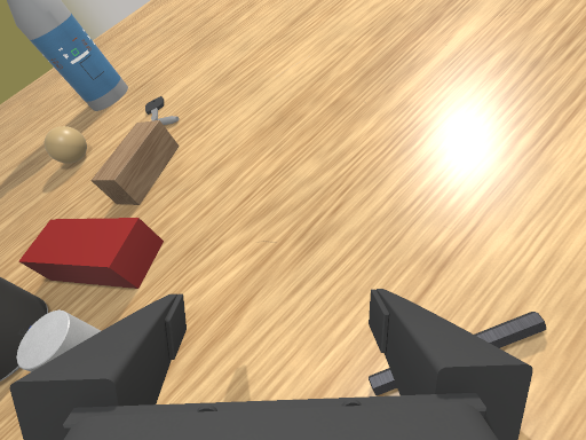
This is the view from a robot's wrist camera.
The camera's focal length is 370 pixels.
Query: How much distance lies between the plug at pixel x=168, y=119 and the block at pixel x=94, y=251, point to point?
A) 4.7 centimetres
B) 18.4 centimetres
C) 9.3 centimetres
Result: B
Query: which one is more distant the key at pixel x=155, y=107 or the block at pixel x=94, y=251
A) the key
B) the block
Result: A
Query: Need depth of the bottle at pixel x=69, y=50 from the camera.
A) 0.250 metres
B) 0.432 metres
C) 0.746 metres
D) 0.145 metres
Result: B
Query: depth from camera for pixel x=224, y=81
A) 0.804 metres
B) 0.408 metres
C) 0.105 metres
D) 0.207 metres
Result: B
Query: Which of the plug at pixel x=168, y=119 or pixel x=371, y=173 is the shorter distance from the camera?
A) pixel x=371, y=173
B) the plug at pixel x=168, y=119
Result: A
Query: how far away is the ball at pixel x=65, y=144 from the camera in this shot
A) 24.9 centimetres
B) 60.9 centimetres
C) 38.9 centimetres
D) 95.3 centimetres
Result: C
